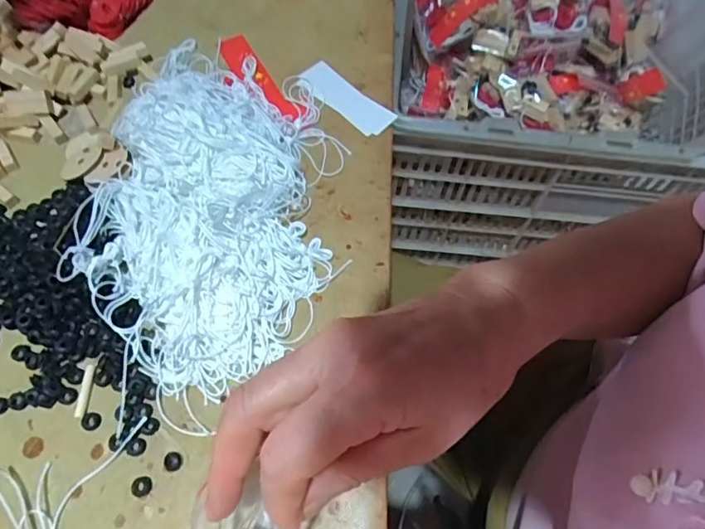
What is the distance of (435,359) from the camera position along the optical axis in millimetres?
197

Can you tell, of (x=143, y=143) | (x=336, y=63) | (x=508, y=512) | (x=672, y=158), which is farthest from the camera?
(x=672, y=158)

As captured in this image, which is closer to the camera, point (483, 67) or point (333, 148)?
point (333, 148)

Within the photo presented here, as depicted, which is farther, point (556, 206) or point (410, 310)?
point (556, 206)

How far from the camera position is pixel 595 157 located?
531 mm

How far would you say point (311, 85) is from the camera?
1.367 ft

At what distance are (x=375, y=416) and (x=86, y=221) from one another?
0.248 m

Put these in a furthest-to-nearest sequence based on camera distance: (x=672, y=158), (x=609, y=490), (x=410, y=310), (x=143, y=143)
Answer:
(x=672, y=158)
(x=143, y=143)
(x=609, y=490)
(x=410, y=310)

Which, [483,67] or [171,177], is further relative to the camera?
[483,67]

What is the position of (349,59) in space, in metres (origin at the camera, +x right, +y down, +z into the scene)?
(-0.002, -0.172, 0.431)

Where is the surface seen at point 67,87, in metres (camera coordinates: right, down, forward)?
(-0.220, -0.137, 0.397)

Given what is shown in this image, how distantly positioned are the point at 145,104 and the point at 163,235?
10.2 cm

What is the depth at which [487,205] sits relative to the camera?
25.09 inches

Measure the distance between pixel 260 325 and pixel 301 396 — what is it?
0.121 metres

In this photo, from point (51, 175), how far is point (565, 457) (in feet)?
1.363

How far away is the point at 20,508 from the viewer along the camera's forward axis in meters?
0.271

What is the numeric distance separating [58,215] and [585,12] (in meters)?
0.560

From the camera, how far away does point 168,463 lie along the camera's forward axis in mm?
282

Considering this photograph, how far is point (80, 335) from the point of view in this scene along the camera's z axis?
0.315m

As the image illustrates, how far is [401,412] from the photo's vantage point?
19.0 centimetres

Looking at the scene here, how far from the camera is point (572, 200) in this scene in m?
0.615

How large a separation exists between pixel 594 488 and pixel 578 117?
48.8 cm

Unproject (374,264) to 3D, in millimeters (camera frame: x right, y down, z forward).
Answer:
(15, 0, 346)
